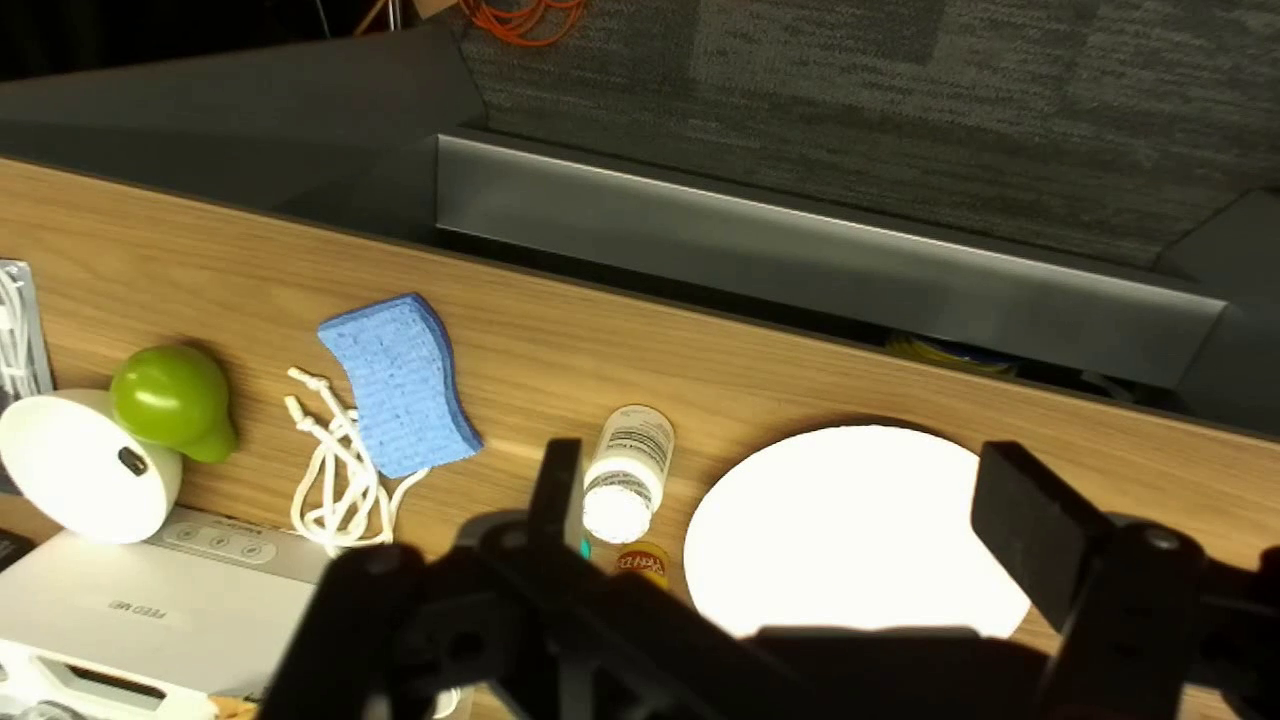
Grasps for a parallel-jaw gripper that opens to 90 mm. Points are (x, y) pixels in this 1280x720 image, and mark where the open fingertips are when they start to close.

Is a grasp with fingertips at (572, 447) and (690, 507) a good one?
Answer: Yes

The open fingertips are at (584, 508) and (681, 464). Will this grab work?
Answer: Yes

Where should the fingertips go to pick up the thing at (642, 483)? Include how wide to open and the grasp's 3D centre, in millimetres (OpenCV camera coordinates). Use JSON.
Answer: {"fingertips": [[589, 420], [662, 539]], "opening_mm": 86, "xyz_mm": [-9, 65, 409]}

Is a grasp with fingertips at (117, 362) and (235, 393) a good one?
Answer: Yes

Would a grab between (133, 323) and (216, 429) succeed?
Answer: No

